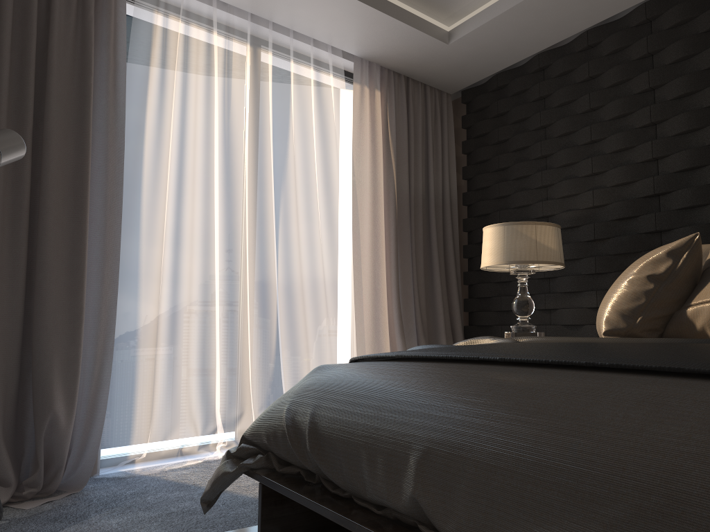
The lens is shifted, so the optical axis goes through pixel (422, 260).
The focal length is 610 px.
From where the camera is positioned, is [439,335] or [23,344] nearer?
[23,344]

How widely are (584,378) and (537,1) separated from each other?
111 inches

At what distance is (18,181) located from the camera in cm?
259

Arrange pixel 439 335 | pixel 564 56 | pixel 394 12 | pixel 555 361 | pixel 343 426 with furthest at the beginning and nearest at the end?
pixel 439 335 → pixel 564 56 → pixel 394 12 → pixel 343 426 → pixel 555 361

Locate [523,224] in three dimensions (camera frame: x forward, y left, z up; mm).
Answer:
(3207, -532, 185)

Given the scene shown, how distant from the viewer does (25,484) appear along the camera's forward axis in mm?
2443

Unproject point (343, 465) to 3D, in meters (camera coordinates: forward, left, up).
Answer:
(1.45, 0.19, -0.49)

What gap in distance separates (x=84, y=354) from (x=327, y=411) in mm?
1710

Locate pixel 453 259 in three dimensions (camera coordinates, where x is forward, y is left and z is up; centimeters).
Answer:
(452, -23, 0)

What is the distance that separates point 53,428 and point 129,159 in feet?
4.25

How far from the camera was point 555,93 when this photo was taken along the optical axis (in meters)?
3.92

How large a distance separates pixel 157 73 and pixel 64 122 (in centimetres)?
60

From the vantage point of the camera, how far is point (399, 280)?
418 cm

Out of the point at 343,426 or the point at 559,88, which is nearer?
the point at 343,426

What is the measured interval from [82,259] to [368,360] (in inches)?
58.8

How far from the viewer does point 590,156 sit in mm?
3696

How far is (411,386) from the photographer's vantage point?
1.43m

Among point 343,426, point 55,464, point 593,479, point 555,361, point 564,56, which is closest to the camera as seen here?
point 593,479

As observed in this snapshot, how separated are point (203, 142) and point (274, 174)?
0.48 metres

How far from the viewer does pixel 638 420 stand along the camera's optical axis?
36.8 inches

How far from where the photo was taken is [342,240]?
12.9 ft

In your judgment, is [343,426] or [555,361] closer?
[555,361]

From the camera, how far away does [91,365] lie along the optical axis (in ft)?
8.86
